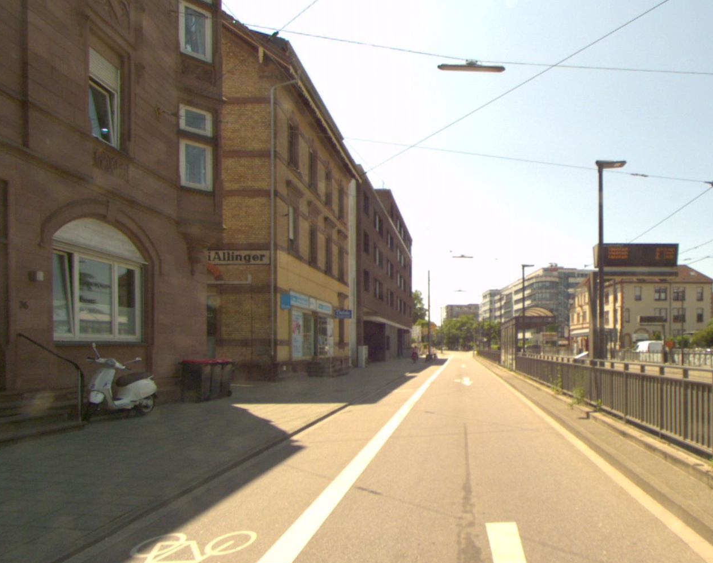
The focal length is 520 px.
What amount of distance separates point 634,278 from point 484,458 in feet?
16.8

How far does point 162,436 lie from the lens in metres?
9.46

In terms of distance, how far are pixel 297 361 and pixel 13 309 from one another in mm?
14204

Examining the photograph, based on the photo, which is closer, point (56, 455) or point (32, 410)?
point (56, 455)

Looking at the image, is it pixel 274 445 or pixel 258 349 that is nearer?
pixel 274 445

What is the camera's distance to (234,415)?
12156mm

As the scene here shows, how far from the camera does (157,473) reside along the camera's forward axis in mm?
6959

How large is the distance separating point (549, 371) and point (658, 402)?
8113 millimetres

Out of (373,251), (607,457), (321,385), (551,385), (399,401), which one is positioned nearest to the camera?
(607,457)

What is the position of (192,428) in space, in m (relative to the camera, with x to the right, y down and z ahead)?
(-2.97, 2.83, 10.39)

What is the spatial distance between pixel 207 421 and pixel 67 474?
441 cm

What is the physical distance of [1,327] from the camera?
31.0 ft

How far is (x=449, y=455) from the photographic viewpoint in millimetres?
7317

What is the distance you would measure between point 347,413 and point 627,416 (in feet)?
24.4

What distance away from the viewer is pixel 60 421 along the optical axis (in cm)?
929

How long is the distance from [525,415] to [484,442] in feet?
10.3

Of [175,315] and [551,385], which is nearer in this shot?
[551,385]

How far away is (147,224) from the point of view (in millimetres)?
13248

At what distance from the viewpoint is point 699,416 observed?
461 cm

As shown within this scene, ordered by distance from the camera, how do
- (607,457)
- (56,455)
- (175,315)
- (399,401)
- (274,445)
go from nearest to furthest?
(607,457) < (56,455) < (274,445) < (175,315) < (399,401)

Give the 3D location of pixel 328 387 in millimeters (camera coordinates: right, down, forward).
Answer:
(-893, 4071, 20019)

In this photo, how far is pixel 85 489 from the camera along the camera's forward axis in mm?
6366

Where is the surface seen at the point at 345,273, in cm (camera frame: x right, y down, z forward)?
(-32, -42, 3331)
